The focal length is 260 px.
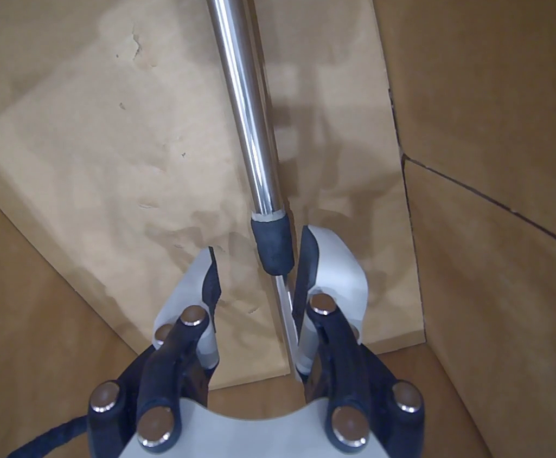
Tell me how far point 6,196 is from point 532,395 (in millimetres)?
269

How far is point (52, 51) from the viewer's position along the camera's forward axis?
108 millimetres

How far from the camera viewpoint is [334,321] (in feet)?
0.267

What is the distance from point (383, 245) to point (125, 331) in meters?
0.197

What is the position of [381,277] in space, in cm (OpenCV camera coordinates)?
(6.7, 3.3, 17.1)

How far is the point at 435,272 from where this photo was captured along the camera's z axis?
0.143 meters

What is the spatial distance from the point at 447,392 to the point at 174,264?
0.200 meters

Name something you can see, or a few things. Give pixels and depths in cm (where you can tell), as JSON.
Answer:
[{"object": "thin flat strip", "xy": [286, 310]}, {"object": "metal tube", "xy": [248, 108], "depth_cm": 11.0}, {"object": "black collar", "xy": [272, 249], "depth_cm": 13.8}]

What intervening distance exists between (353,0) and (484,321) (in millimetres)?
144

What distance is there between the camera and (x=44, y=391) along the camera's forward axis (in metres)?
0.138

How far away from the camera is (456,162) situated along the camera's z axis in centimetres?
9.2

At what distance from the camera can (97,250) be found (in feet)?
0.522

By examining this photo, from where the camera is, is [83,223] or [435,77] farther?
[83,223]

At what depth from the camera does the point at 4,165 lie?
0.131 m

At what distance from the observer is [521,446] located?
0.102m

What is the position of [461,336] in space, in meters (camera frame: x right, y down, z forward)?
(0.096, 0.057, 0.135)

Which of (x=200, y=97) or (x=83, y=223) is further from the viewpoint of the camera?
(x=83, y=223)

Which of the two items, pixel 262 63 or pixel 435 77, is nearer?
pixel 435 77
